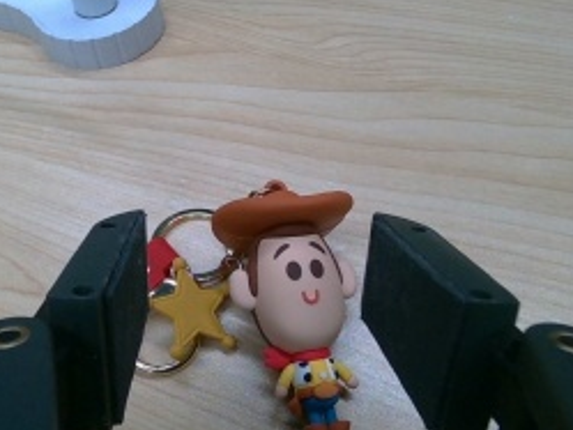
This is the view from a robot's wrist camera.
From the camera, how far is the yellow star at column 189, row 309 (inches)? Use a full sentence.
The yellow star at column 189, row 309 is at a depth of 5.6 in.
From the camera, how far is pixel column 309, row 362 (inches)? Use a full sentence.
Pixel column 309, row 362 is at a depth of 5.1 in.
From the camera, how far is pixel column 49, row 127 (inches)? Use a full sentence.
Pixel column 49, row 127 is at a depth of 7.6 in.
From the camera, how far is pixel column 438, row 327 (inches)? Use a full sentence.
Pixel column 438, row 327 is at a depth of 3.2 in.
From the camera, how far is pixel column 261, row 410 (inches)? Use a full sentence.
Pixel column 261, row 410 is at a depth of 5.3 in.
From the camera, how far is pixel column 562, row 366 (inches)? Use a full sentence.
Pixel column 562, row 366 is at a depth of 2.7 in.
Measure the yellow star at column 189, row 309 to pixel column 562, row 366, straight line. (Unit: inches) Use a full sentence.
A straight line from the yellow star at column 189, row 309 to pixel column 562, row 366 would be 3.8 in long.
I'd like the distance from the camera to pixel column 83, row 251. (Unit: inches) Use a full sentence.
The distance between the lens and pixel column 83, row 251 is 3.2 in.
